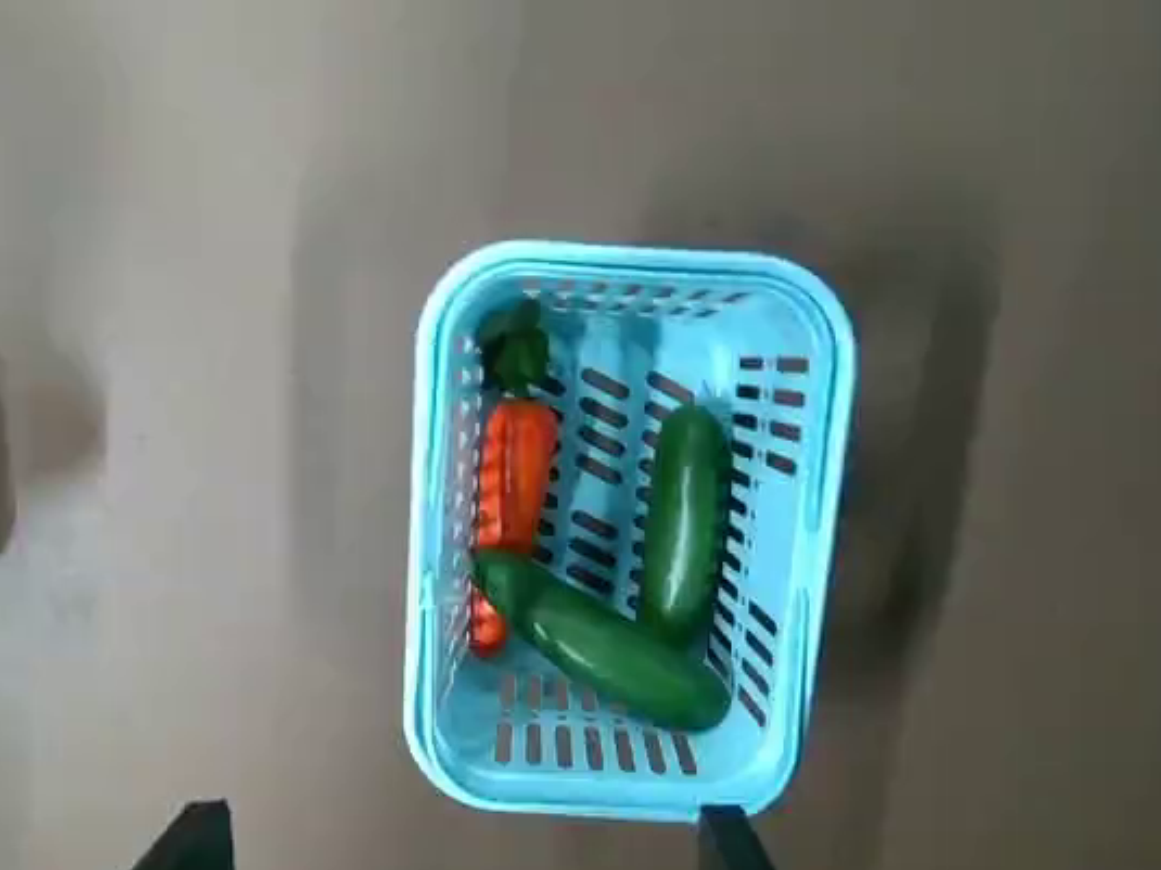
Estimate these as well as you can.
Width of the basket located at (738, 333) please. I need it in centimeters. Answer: It measures about 19.9 centimeters.
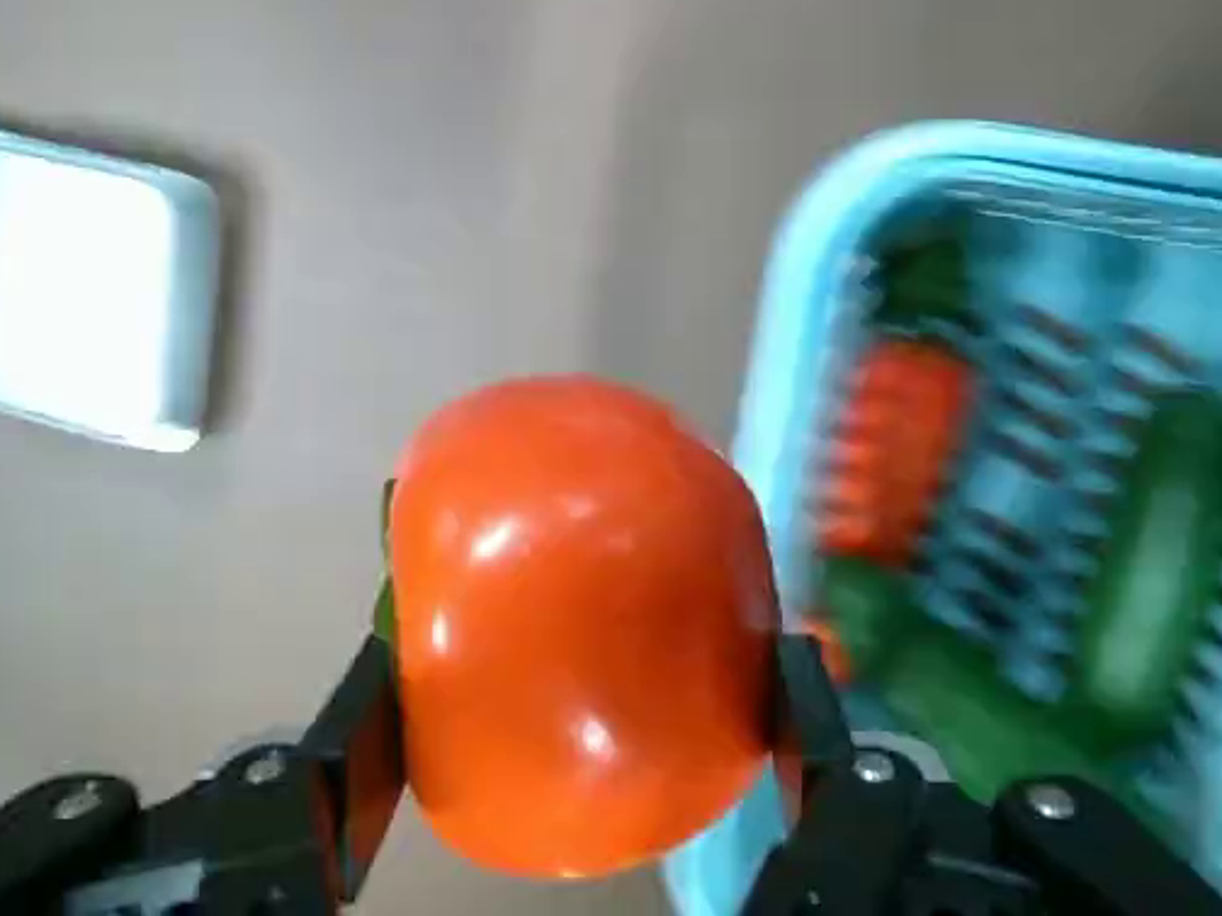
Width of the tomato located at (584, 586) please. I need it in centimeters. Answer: It measures about 5.8 centimeters.
